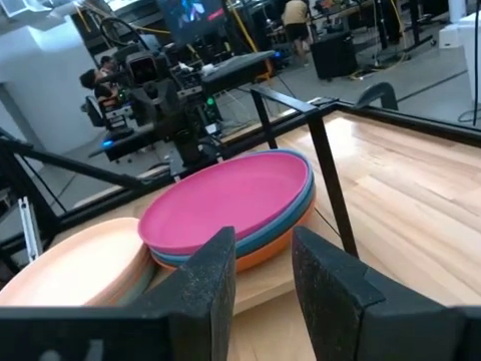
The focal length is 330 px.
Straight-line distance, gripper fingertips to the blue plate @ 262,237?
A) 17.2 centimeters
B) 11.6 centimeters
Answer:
A
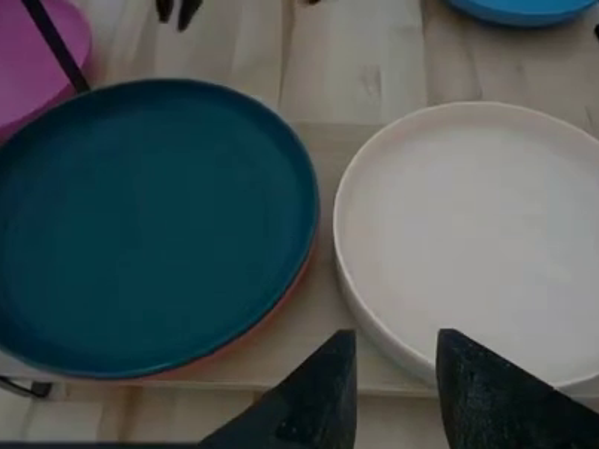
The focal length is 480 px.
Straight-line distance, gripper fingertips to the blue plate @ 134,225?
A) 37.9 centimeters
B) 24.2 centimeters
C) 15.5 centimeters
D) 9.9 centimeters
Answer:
B
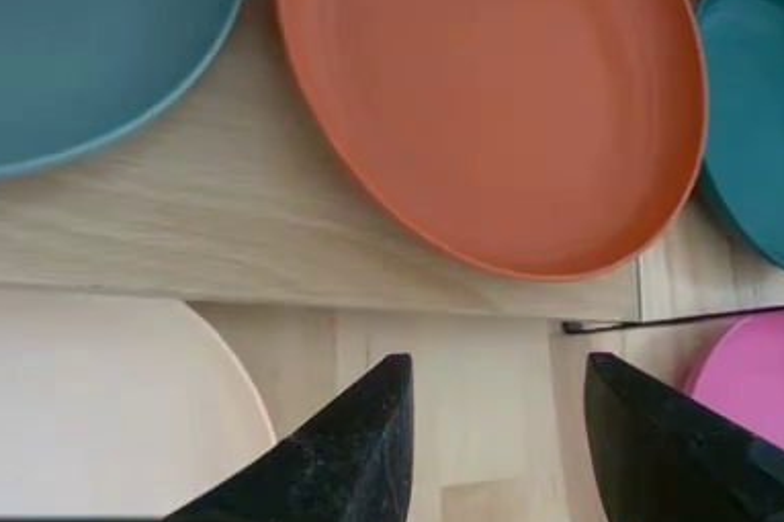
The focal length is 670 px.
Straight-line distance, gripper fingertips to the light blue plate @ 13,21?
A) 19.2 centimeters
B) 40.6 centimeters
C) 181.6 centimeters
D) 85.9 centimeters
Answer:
A
